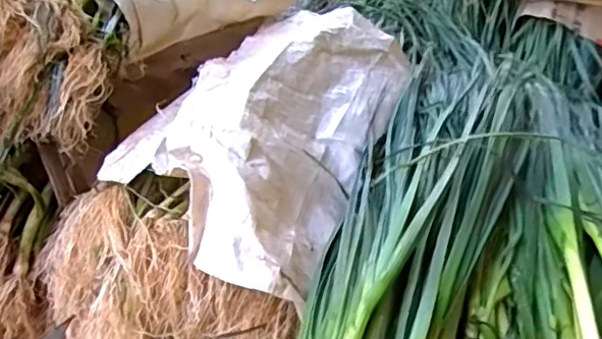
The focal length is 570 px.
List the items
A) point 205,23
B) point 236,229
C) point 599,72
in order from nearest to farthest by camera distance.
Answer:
1. point 236,229
2. point 205,23
3. point 599,72

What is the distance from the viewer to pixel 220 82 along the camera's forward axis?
0.704m

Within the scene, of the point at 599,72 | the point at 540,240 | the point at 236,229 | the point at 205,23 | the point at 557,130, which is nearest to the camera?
the point at 236,229

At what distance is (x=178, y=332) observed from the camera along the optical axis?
0.578 m

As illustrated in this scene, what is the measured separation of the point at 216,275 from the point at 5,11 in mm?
390

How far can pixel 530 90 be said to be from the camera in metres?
0.861

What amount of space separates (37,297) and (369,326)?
0.421m

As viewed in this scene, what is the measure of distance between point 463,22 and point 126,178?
767 millimetres

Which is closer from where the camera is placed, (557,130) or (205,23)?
(557,130)

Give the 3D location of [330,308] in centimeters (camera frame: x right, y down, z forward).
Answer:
(2.4, 11.9, 49.6)

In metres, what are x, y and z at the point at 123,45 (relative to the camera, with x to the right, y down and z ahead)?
(-0.219, -0.153, 0.686)

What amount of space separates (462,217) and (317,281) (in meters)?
0.158

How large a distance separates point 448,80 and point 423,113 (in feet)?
0.391

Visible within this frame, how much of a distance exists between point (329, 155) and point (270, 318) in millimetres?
214

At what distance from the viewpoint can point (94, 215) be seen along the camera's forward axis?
605 millimetres

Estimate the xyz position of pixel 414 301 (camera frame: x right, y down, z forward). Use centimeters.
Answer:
(9.5, 11.3, 50.2)

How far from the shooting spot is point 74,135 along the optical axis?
0.651 m

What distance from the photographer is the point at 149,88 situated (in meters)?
0.815

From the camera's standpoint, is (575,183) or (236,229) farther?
(575,183)

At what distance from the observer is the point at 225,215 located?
0.554 metres

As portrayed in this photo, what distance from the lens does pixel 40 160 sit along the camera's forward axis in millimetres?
702

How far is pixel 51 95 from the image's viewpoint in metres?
0.632

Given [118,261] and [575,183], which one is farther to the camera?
[575,183]
